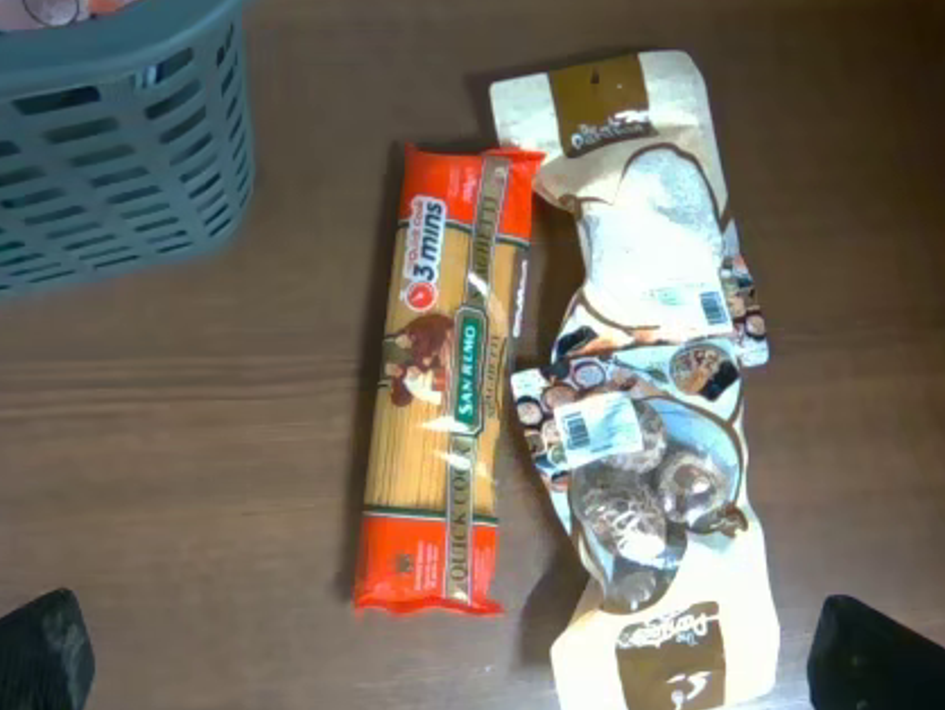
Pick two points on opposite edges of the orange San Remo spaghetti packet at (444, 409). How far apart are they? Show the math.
Physical span ≈ 27.9 cm
Edges: (426, 608), (469, 157)
Apparent span = sqrt((469 - 426)^2 + (608 - 157)^2) = 453 px
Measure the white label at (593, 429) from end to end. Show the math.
Physical span ≈ 4.9 cm
Edges: (561, 437), (636, 419)
Apparent span = sqrt((636 - 561)^2 + (437 - 419)^2) = 77 px
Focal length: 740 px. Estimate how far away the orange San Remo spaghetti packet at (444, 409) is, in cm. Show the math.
Depth = focal length * physical span / apparent span = 740 * 27.9 / 453 = 45.6 cm
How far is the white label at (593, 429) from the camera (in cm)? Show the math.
Depth = focal length * physical span / apparent span = 740 * 4.9 / 77 = 47.1 cm
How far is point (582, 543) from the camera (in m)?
0.45
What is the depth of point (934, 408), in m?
0.52
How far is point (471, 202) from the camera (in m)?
0.47
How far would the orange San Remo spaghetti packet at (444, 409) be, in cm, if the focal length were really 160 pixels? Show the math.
Depth = focal length * physical span / apparent span = 160 * 27.9 / 453 = 9.9 cm
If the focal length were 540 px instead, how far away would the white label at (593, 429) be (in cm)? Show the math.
Depth = focal length * physical span / apparent span = 540 * 4.9 / 77 = 34.4 cm
